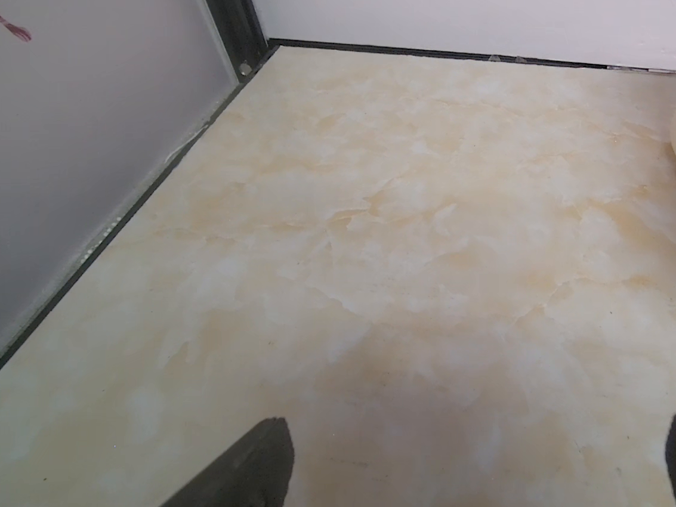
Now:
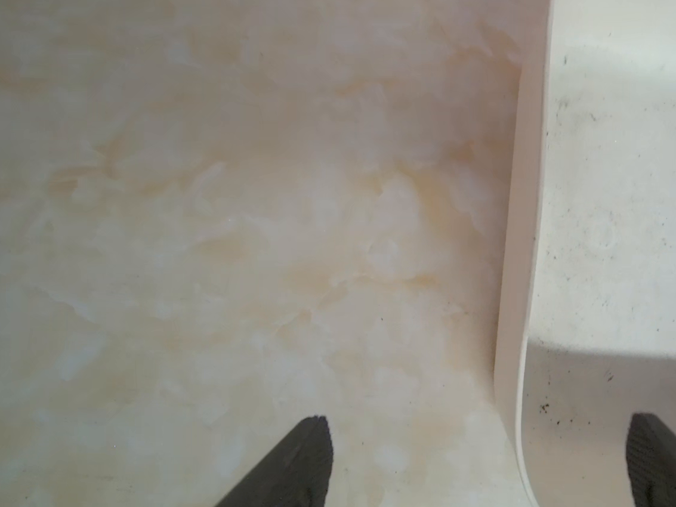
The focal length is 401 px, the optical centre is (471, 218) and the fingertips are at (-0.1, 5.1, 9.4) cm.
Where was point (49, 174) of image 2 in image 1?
[332, 214]
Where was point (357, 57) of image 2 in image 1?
[540, 143]
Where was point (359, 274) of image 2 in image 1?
[579, 276]
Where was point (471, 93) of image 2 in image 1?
[631, 157]
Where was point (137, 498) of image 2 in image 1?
[392, 489]
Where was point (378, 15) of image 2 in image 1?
[549, 123]
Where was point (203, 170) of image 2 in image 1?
[440, 208]
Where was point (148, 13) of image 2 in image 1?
[399, 131]
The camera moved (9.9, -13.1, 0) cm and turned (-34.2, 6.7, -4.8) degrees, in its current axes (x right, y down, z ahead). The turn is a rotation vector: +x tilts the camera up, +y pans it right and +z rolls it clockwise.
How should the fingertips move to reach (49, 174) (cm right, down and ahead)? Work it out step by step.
In image 1: (332, 214)
Lens distortion: small
With the camera's turn undone = (332, 214) rotated by (34.2, -6.7, 4.8) degrees = (248, -89)
Shift in y = -89 - 174 = -263 px
Pixels from centre = -89 - 218 = -307 px
Depth = (focal length · move down - pixels from centre · move ahead) / shift = (401 · (-13.1) - (-307) · 0) / (-263) = (-5253.1 - 0) / (-263) = -5253.1 / (-263) = 20.0 cm
Right of the camera ≈ -21.1 cm
Down from the camera ≈ -2.0 cm
Offset = (right, down, depth) - fingertips = (-21.1, -2.0, 20.0) - (-0.1, 5.1, 9.4) = (-21.0, -7.1, 10.6) cm
Between the fingers? no
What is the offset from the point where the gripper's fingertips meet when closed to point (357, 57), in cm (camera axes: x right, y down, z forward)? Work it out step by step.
In image 1: (540, 143)
Lens distortion: small
With the camera's turn undone = (540, 143) rotated by (34.2, -6.7, 4.8) degrees = (528, -167)
Shift in y = -167 - 57 = -224 px
Pixels from centre = -167 - 218 = -385 px
Depth = (focal length · move down - pixels from centre · move ahead) / shift = (401 · (-13.1) - (-385) · 0) / (-224) = (-5253.1 - 0) / (-224) = -5253.1 / (-224) = 23.5 cm
Right of the camera ≈ -6.7 cm
Down from the camera ≈ -8.8 cm
Offset = (right, down, depth) - fingertips = (-6.7, -8.8, 23.5) - (-0.1, 5.1, 9.4) = (-6.6, -13.9, 14.1) cm
Between the fingers? no
